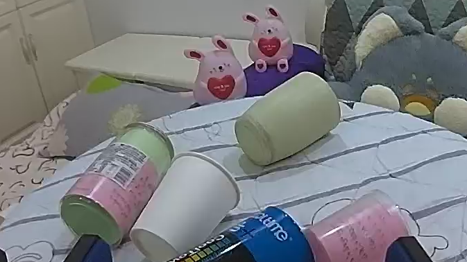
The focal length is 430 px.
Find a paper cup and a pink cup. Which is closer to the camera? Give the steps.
Paper cup: at (198, 193), depth ≈ 35.7 cm
Pink cup: at (348, 242), depth ≈ 28.7 cm
Depths: 28.7 < 35.7
Closer to the camera: pink cup
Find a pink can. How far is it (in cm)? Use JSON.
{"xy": [105, 202], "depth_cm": 35.7}
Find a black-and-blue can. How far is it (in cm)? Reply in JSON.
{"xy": [259, 261], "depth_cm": 28.1}
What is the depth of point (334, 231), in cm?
29.4
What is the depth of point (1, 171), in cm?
133.9
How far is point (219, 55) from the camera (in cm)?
87.7
